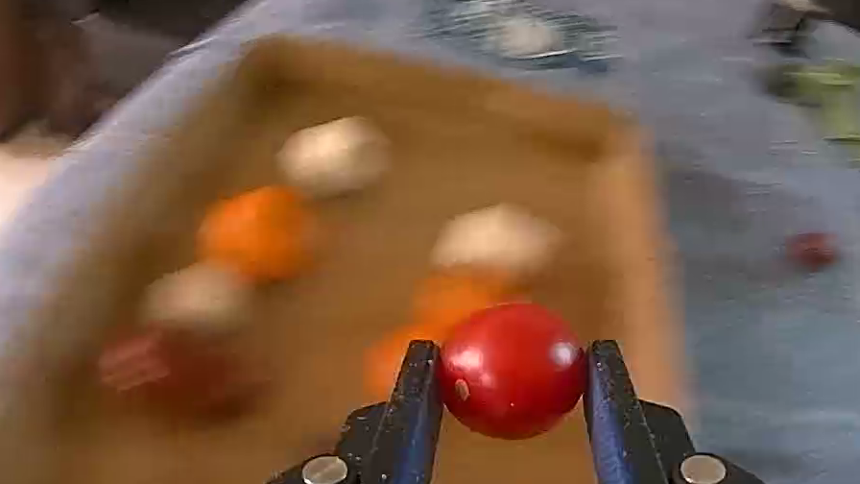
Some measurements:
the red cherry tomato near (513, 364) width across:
0.028 meters.
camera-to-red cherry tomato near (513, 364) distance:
0.105 meters.
